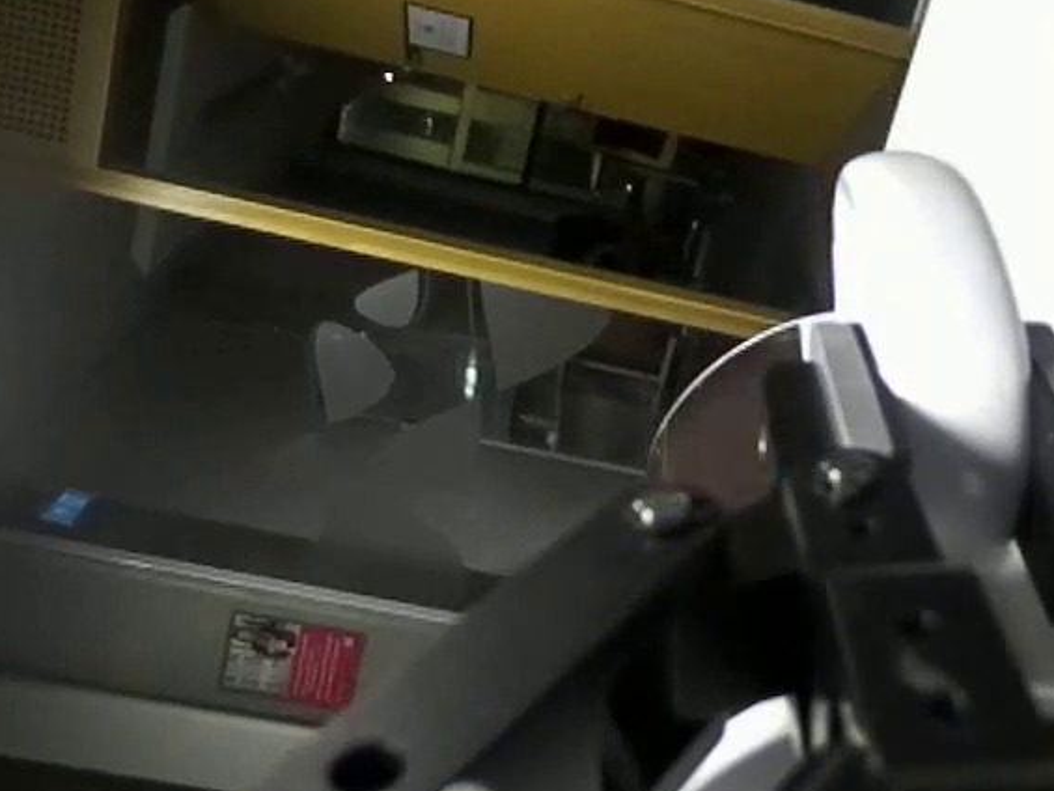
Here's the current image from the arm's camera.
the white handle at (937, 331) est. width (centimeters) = 1.9
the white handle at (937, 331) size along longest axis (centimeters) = 5.5
